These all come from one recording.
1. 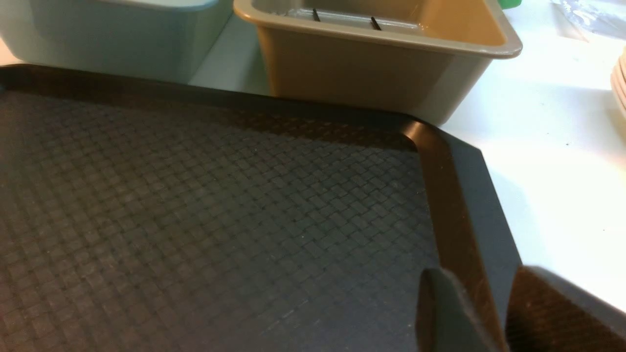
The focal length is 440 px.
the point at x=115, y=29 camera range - 34.2 cm.
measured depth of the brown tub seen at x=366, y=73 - 33.7 cm.
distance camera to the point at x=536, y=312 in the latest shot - 9.5 cm.
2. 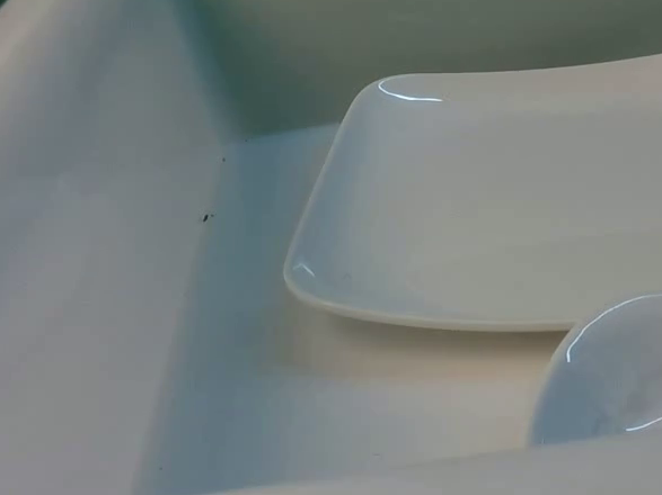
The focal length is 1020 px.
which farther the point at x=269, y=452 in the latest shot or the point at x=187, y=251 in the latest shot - The point at x=187, y=251 in the latest shot.
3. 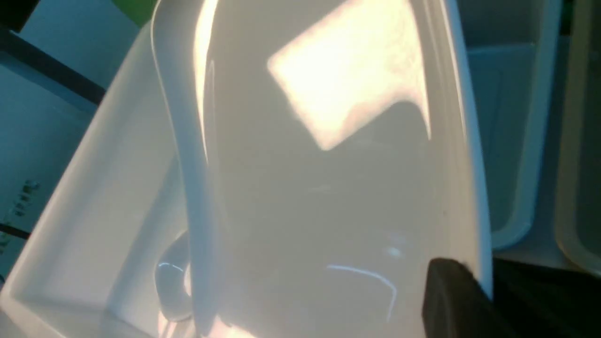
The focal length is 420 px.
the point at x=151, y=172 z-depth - 74.1 cm.
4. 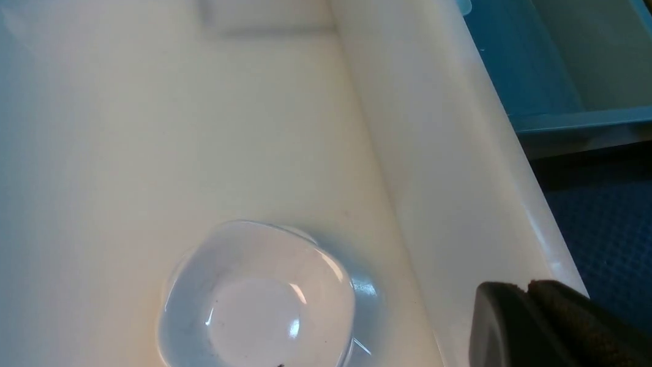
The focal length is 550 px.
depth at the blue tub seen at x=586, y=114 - 45.3 cm.
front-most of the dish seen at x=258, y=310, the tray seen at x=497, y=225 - The tray.
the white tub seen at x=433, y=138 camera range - 39.6 cm.
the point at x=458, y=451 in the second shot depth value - 34.6 cm.
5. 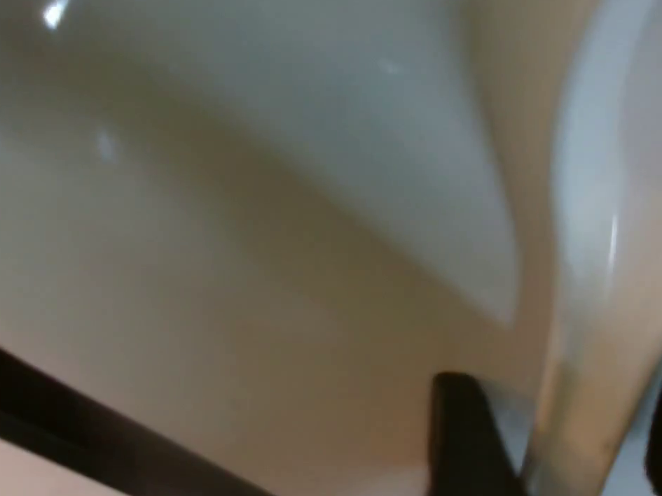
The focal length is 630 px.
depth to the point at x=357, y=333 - 13.8 cm.
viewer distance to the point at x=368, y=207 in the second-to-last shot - 46.9 cm.
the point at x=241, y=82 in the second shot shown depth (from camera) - 58.8 cm.
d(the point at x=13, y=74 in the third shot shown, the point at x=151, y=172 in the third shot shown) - 122.9 cm.
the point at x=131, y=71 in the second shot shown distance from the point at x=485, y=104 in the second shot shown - 21.0 cm.
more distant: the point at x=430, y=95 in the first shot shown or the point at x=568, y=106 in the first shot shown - The point at x=568, y=106 in the first shot shown.
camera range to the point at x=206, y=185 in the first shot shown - 29.3 cm.
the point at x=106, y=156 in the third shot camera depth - 68.5 cm.
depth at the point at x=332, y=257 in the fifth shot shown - 13.2 cm.
